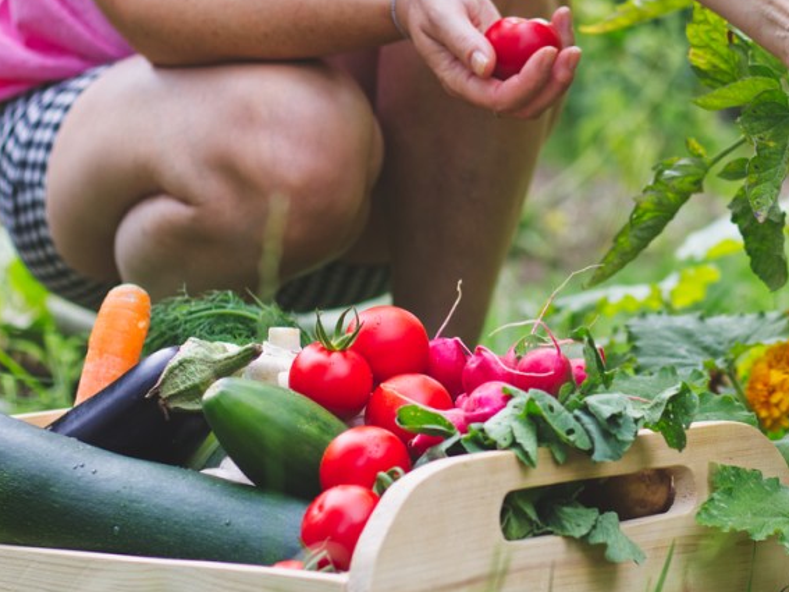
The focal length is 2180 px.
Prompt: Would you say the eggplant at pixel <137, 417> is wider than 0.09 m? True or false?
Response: False

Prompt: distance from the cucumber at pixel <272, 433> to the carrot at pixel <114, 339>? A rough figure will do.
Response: Approximately 0.3 m.

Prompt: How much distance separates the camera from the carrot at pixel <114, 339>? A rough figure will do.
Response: The carrot at pixel <114, 339> sits about 1.6 m away.

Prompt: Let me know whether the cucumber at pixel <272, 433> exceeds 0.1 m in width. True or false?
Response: False

